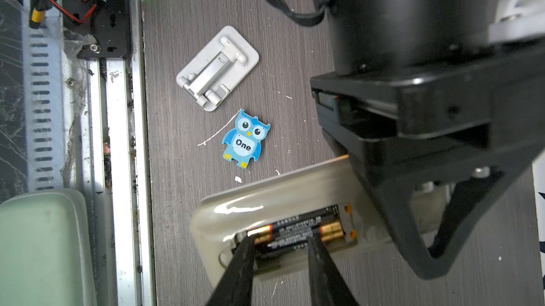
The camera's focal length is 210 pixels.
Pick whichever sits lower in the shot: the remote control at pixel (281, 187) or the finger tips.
The finger tips are lower in the shot.
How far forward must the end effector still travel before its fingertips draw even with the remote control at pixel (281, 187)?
Around 1.4 centimeters forward.
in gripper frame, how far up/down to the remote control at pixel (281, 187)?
Move the gripper 2.0 centimeters up.
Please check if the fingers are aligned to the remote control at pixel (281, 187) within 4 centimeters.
Yes.
